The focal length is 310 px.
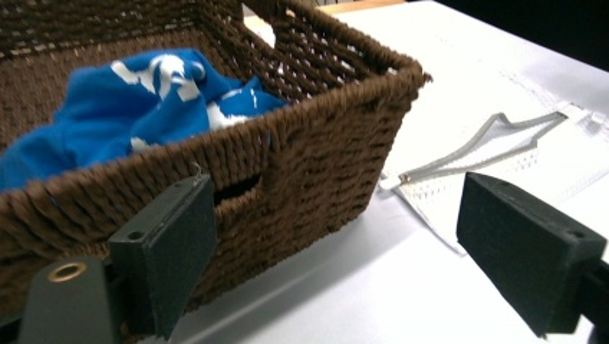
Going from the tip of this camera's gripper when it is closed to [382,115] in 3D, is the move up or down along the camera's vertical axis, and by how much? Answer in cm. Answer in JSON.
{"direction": "up", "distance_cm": 3.5}

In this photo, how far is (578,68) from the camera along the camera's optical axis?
0.439 meters

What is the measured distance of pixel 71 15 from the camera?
0.351 m

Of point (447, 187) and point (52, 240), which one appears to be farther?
point (447, 187)

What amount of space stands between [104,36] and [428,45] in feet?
1.439

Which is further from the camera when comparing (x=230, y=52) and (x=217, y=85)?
(x=230, y=52)

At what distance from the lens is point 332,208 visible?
198mm

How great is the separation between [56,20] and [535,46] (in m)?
0.660

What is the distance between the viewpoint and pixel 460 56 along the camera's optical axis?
1.441 feet

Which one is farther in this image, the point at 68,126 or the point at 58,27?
the point at 58,27

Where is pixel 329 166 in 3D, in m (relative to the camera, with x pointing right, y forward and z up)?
(0.014, 0.167, 0.002)

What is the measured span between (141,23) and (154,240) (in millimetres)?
427

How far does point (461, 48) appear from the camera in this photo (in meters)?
0.461

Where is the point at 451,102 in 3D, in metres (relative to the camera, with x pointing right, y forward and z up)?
(0.169, 0.352, 0.079)

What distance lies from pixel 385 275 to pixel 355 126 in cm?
10.7

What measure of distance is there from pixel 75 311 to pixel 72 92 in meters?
0.197

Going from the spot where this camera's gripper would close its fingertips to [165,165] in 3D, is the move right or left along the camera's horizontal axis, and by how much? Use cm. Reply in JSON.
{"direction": "left", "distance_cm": 5.5}

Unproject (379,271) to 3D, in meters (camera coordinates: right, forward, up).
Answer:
(0.051, 0.205, -0.066)

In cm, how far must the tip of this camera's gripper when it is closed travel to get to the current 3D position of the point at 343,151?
5.5

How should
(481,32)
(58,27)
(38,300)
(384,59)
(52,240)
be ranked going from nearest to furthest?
1. (38,300)
2. (52,240)
3. (384,59)
4. (58,27)
5. (481,32)

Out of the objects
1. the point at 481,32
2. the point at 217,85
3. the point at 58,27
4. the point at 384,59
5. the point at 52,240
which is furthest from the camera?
the point at 481,32

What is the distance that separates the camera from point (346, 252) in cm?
21.3

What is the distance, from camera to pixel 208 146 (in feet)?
0.349

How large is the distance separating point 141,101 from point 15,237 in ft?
0.362

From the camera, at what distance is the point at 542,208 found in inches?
2.84

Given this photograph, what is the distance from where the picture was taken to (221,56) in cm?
38.1

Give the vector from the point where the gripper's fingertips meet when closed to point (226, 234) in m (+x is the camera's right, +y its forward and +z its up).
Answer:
(-0.049, 0.040, -0.024)
